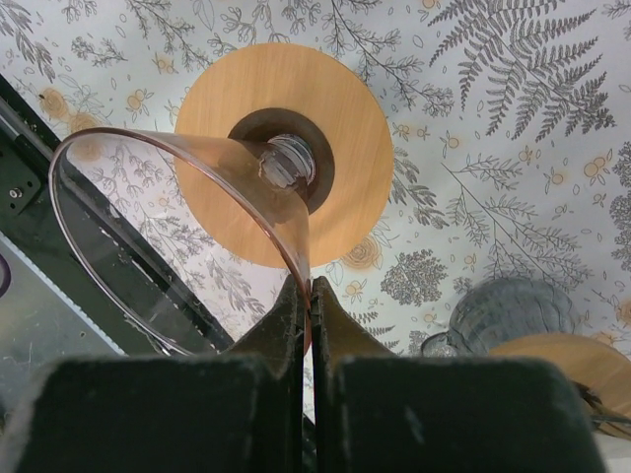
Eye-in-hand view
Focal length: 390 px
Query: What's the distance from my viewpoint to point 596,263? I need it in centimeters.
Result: around 32.9 cm
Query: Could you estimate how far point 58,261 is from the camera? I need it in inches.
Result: around 17.3 in
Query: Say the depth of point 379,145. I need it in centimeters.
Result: around 18.9 cm
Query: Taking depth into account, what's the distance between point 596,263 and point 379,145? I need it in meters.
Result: around 0.263 m
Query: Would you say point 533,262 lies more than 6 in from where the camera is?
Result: yes
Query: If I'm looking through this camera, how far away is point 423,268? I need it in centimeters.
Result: around 36.2 cm
